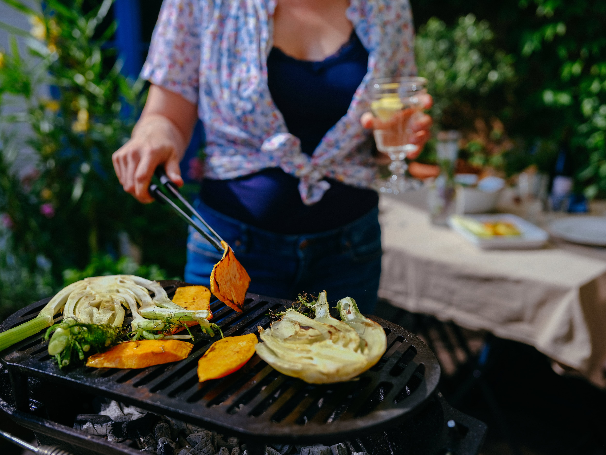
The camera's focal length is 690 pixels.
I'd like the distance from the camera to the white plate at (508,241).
roughly 60.5 inches
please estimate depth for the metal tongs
roughly 36.0 inches
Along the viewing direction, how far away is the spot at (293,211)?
roughly 43.6 inches
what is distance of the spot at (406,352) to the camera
roughly 32.6 inches
